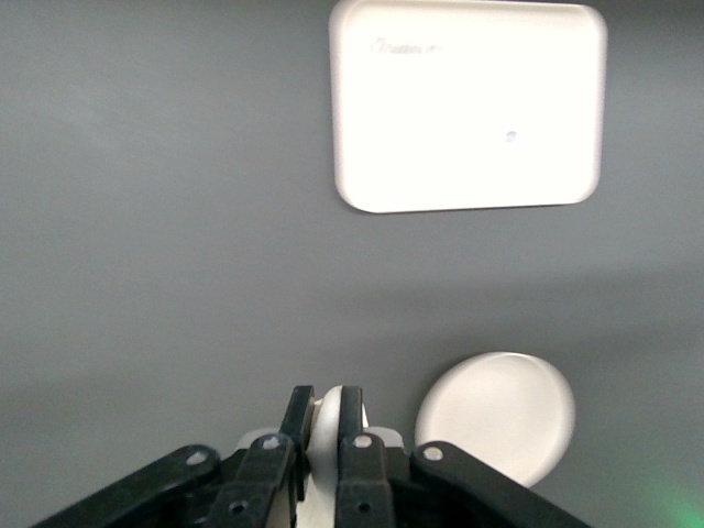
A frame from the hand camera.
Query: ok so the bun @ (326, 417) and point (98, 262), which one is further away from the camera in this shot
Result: The more distant is point (98, 262).
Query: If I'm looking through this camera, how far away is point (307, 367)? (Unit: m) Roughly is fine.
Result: 0.50 m.
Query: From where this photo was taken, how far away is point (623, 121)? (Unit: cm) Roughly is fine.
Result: 52 cm.
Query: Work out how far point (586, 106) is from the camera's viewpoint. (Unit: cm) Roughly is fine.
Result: Somewhere near 51 cm.
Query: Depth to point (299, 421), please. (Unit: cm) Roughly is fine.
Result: Its depth is about 13 cm.
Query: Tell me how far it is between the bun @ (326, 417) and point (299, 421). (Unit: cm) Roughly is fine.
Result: Just about 1 cm.
